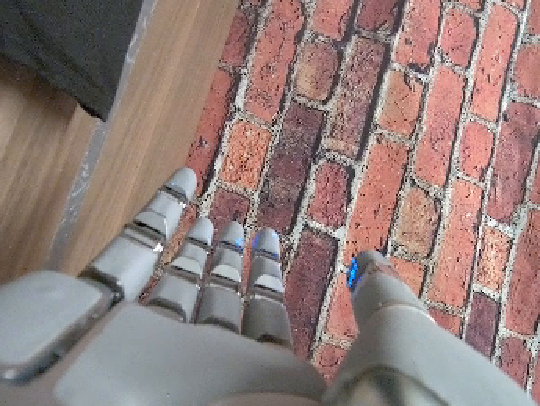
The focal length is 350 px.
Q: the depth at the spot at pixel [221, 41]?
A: Measured from the camera, the spot at pixel [221, 41] is 0.507 m away.
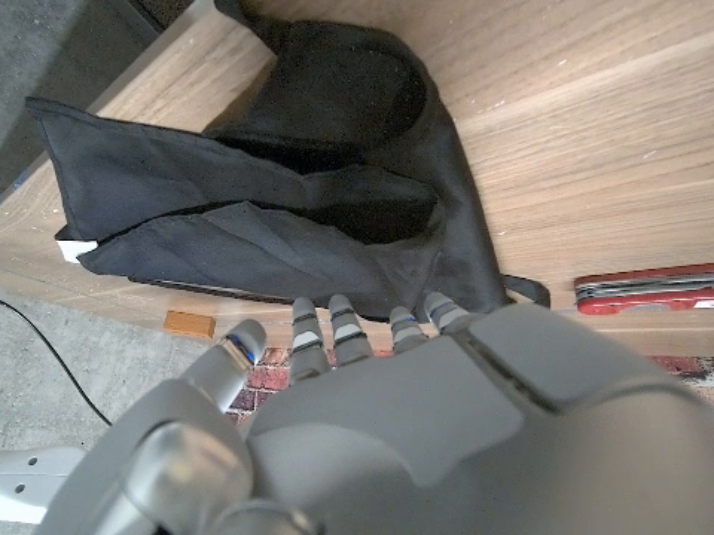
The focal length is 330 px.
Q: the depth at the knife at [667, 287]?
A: Measured from the camera, the knife at [667, 287] is 0.325 m away.
